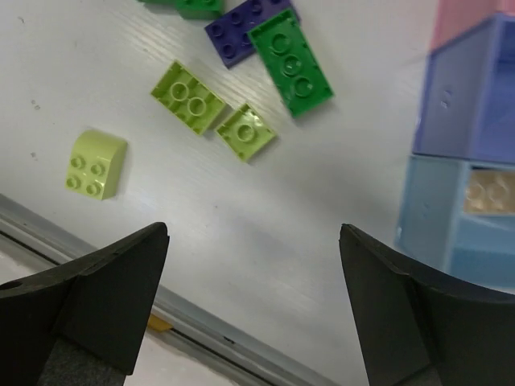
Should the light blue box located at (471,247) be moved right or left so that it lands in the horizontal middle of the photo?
left
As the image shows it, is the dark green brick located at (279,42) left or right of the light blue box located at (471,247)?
left
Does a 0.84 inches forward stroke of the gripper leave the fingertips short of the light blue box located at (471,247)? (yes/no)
yes
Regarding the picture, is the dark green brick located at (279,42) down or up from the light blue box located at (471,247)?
up
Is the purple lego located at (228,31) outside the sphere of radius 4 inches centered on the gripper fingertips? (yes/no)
yes
